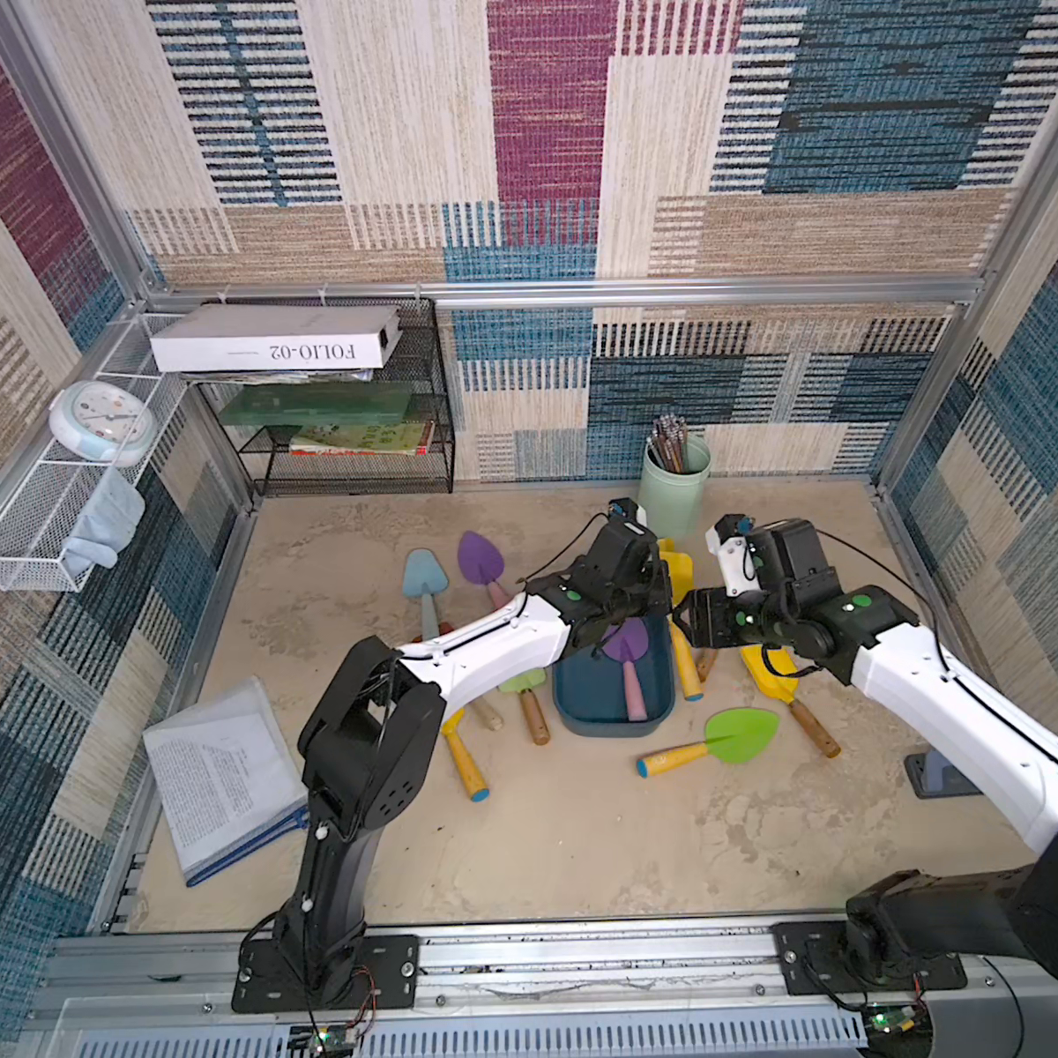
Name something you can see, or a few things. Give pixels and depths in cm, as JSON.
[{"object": "colored pencils bundle", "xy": [668, 438], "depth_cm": 105.2}, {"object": "white folio box", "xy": [344, 336], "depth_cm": 79.9}, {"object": "green book on shelf", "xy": [255, 405], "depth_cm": 100.3}, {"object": "colourful book on shelf", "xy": [401, 438], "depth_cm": 102.6}, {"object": "black wire shelf rack", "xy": [388, 434], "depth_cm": 103.3}, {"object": "green trowel yellow handle", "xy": [738, 735], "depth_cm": 92.7}]
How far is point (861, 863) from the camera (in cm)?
82.5
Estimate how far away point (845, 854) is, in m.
0.831
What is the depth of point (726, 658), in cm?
99.4
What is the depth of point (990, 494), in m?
0.988
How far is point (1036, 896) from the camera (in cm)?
44.2
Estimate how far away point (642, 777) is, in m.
0.869
